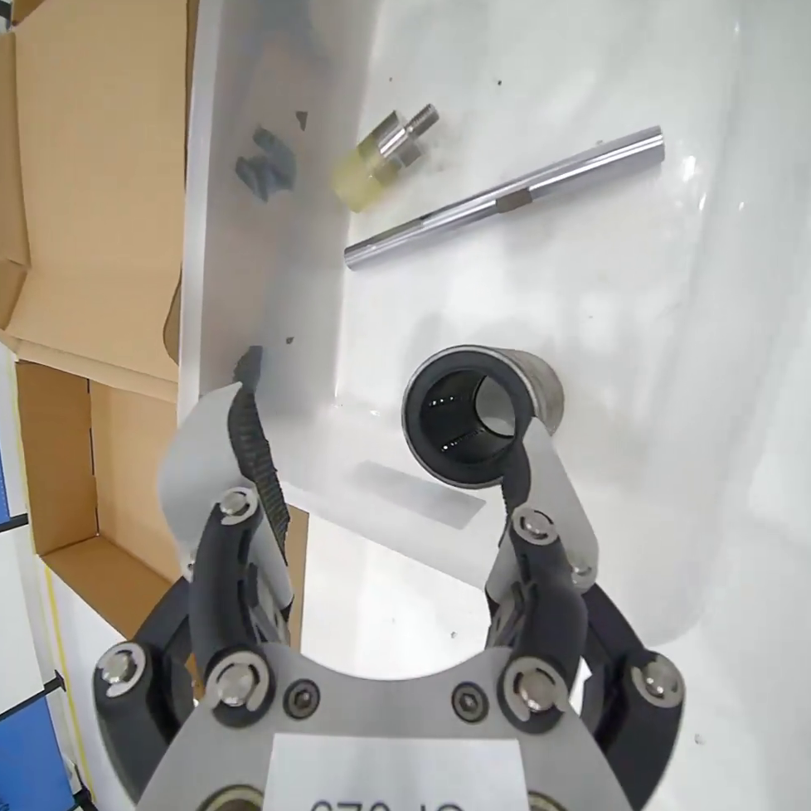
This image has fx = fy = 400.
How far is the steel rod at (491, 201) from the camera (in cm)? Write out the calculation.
Physical size: about 15.1 cm
Endpoints: (344, 253), (663, 141)
Apparent size = sqrt((663 - 344)^2 + (253 - 141)^2) = 338 px
Distance = focal length * physical size / apparent size = 400 * 15.1 / 338 = 17.9 cm
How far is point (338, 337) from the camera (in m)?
0.241
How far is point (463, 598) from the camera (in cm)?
22.7
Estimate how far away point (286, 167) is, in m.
0.185
